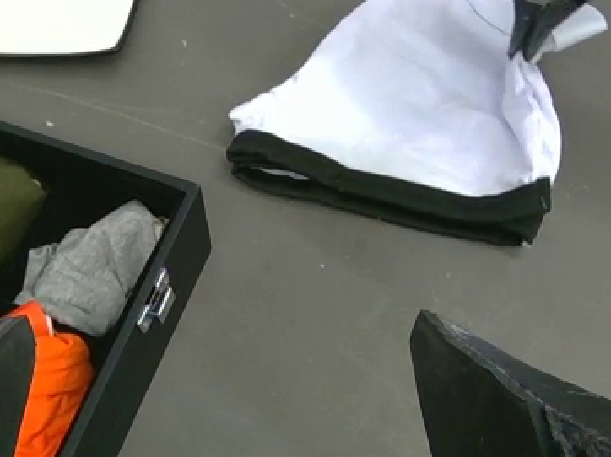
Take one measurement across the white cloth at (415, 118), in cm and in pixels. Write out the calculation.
Actual size ≈ 14.6 cm
Edges: (338, 26), (482, 197)
Apparent size = √((482 − 338)² + (197 − 26)²) = 224 px
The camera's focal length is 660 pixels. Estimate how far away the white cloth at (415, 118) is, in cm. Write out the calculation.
Distance = focal length × actual size / apparent size = 660 × 14.6 / 224 = 43.0 cm
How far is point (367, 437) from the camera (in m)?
0.351
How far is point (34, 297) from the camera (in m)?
0.340
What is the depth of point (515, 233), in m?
0.381
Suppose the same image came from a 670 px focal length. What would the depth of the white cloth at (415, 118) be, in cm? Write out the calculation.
Distance = focal length × actual size / apparent size = 670 × 14.6 / 224 = 43.7 cm
